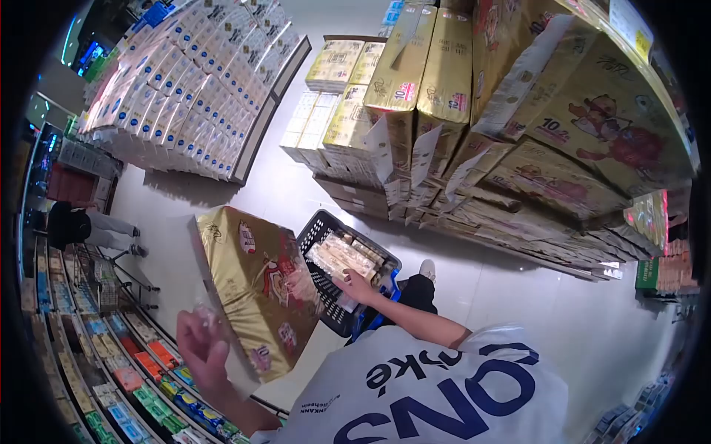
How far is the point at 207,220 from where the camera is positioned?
0.28 m

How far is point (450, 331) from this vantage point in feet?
1.31

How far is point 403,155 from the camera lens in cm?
51.2

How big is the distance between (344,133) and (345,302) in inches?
31.56

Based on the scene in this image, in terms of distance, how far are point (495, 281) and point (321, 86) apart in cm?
142.2

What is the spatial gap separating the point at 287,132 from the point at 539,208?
794mm

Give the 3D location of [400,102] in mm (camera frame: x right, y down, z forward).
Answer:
(71, -207, 337)

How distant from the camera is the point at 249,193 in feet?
5.90

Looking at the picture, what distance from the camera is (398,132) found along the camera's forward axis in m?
0.41

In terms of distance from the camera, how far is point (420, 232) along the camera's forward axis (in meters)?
1.43

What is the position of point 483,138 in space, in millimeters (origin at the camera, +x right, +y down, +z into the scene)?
(206, -144, 318)

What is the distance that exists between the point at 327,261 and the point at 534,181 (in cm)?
97.0

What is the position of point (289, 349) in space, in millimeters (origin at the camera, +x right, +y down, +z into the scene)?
(-105, 188, 303)

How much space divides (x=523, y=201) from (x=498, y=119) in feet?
1.25

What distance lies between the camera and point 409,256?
1.43 m

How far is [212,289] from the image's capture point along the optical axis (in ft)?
0.85

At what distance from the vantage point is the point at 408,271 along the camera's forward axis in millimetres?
1376

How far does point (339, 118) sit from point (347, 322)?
0.81 m

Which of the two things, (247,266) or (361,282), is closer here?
(247,266)
